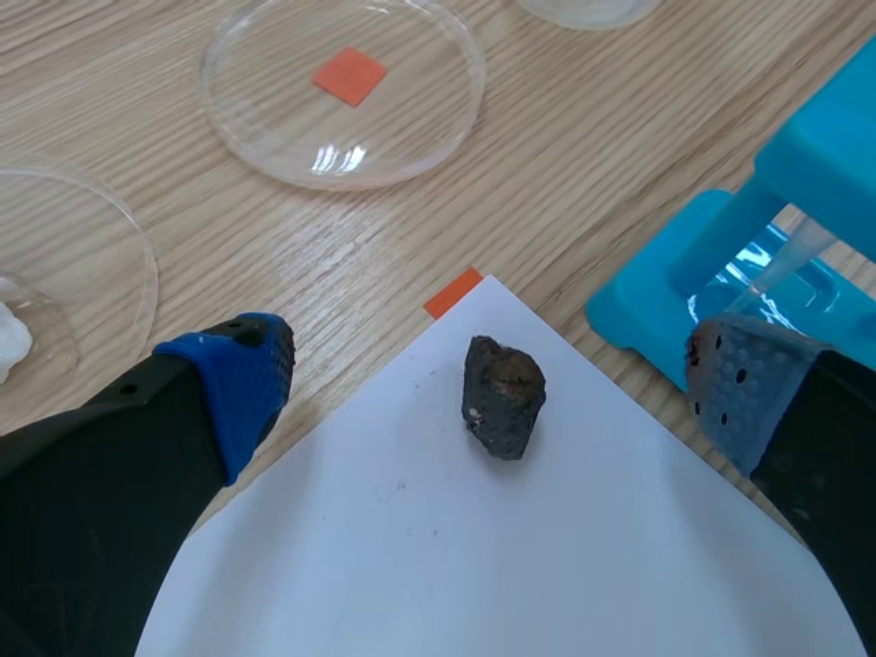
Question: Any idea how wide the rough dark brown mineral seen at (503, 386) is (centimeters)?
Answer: 1.8 centimeters

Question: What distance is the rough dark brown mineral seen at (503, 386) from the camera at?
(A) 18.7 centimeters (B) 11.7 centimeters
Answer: (B) 11.7 centimeters

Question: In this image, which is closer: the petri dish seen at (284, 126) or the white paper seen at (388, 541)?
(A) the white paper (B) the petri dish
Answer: (A) the white paper

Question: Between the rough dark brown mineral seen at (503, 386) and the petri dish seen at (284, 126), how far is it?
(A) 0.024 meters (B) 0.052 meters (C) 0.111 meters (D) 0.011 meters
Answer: (C) 0.111 meters

